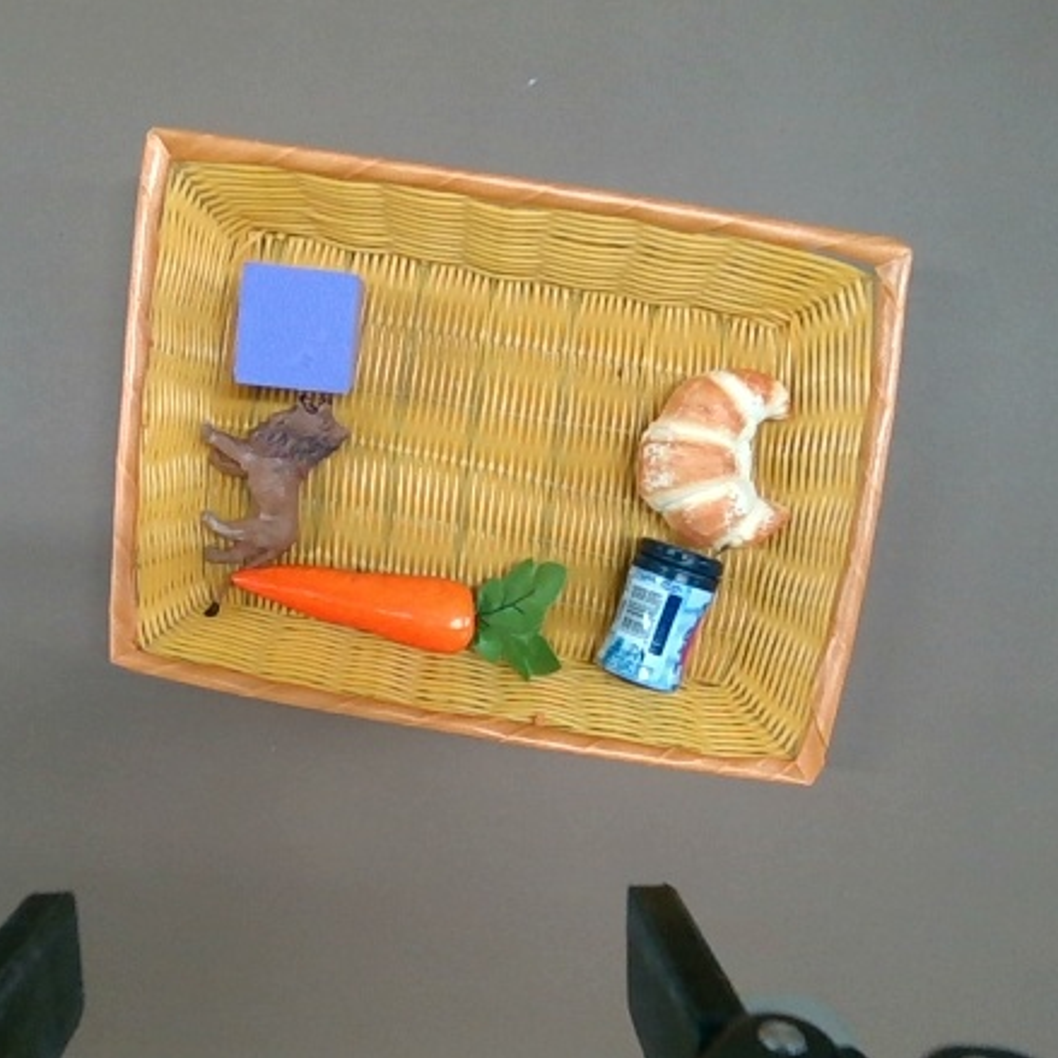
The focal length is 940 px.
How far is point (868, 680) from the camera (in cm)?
55.5
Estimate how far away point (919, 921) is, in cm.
57.2
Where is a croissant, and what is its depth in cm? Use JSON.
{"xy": [697, 444], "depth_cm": 49.5}
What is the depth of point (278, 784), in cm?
57.7
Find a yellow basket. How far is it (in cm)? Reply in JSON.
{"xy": [538, 316], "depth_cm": 53.3}
